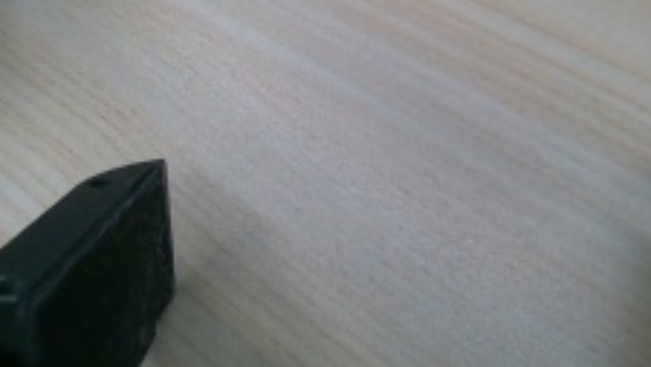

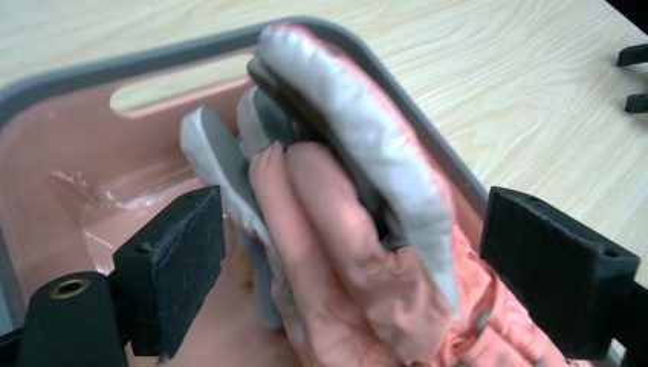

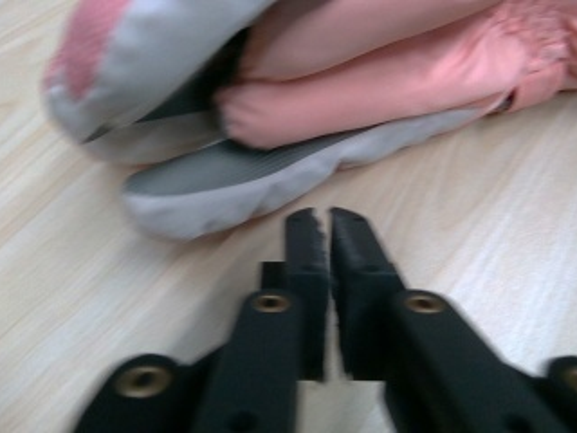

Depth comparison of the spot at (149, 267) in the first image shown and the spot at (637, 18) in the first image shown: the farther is the spot at (637, 18) in the first image shown.
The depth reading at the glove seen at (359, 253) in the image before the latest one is 11.2 cm.
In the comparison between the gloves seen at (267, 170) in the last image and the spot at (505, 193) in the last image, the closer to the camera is the gloves seen at (267, 170) in the last image.
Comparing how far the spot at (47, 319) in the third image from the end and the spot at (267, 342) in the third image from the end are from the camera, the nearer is the spot at (47, 319) in the third image from the end.
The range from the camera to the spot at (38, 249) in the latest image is 13.5 cm.
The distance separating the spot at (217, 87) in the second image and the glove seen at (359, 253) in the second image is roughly 14.6 cm.
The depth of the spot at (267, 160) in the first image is 11.5 cm.
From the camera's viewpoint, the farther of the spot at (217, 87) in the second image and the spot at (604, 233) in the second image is the spot at (604, 233) in the second image.
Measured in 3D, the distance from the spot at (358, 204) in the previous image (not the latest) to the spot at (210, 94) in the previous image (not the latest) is 14.2 cm.
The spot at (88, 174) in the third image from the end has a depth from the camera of 11.6 cm.
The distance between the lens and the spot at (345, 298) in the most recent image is 7.7 cm.
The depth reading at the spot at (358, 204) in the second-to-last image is 10.2 cm.
